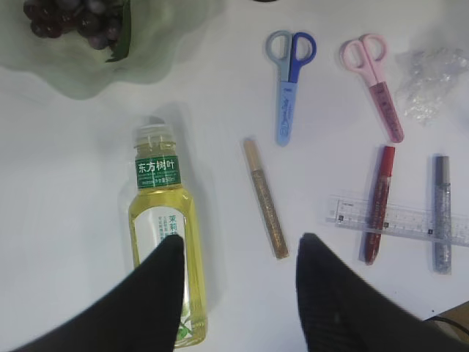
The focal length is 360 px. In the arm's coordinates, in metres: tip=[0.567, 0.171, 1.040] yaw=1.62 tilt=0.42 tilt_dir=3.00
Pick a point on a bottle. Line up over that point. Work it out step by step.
Bottle: at (162, 210)
Where the gripper would land: (217, 204)
Offset right in the image: about -0.050 m
Offset up in the image: about -0.002 m
Image right, in the arm's axes = (cos(yaw), sin(yaw)) = (cos(1.62), sin(1.62)) = (-0.049, 0.999)
Image up, in the arm's axes = (-sin(yaw), cos(yaw)) = (-0.999, -0.049)
Move = offset right * image right + offset up * image up = -0.050 * (-0.049, 0.999) + (-0.002) * (-0.999, -0.049) = (0.004, -0.050) m
Target = tip + move = (0.567, 0.171) + (0.004, -0.050) = (0.571, 0.121) m
Length of the move = sqrt(0.004^2 + (-0.050)^2) = 0.050 m
Lined up already (within 0.02 m)? 0.050 >= 0.02, so no
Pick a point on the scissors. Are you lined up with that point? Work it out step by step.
Scissors: at (289, 65)
Where the gripper would land: (217, 204)
Offset right in the image: about 0.075 m
Offset up in the image: about 0.148 m
Image right, in the arm's axes = (cos(yaw), sin(yaw)) = (cos(1.62), sin(1.62)) = (-0.049, 0.999)
Image up, in the arm's axes = (-sin(yaw), cos(yaw)) = (-0.999, -0.049)
Move = offset right * image right + offset up * image up = 0.075 * (-0.049, 0.999) + 0.148 * (-0.999, -0.049) = (-0.152, 0.068) m
Target = tip + move = (0.567, 0.171) + (-0.152, 0.068) = (0.415, 0.239) m
Length of the move = sqrt((-0.152)^2 + 0.068^2) = 0.167 m
Lined up (within 0.02 m)? 0.167 >= 0.02, so no
